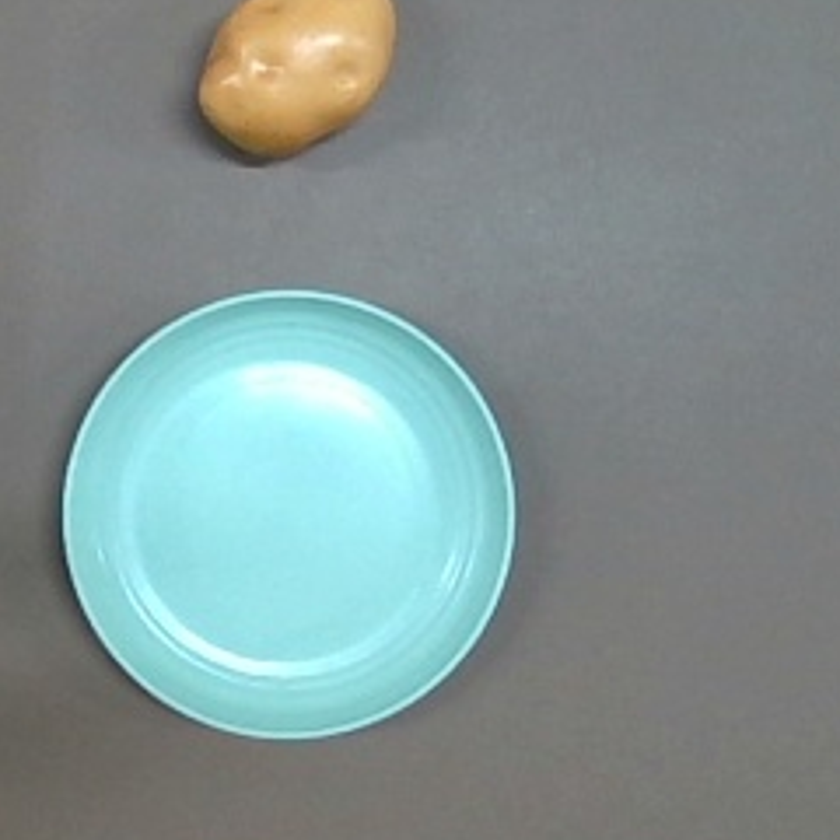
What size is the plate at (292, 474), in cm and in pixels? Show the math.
Physical span ≈ 19.8 cm
Edges: (64, 514), (512, 514)
Apparent span = 512 - 64 = 448 px
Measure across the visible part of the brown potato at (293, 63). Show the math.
Physical span ≈ 8.7 cm
Edges: (208, 113), (390, 8)
Apparent span = √((390 - 208)² + (113 - 8)²) = 210 px
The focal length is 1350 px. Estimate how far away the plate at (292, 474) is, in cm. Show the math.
Depth = focal length × physical span / apparent span = 1350 × 19.8 / 448 = 59.7 cm
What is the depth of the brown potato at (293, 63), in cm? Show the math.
Depth = focal length × physical span / apparent span = 1350 × 8.7 / 210 = 55.9 cm
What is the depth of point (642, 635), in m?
0.623
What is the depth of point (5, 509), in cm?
61.6
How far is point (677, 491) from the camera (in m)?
0.618
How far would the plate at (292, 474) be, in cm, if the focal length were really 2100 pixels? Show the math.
Depth = focal length × physical span / apparent span = 2100 × 19.8 / 448 = 92.8 cm
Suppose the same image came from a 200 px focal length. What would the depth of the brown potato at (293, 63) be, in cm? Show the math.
Depth = focal length × physical span / apparent span = 200 × 8.7 / 210 = 8.3 cm
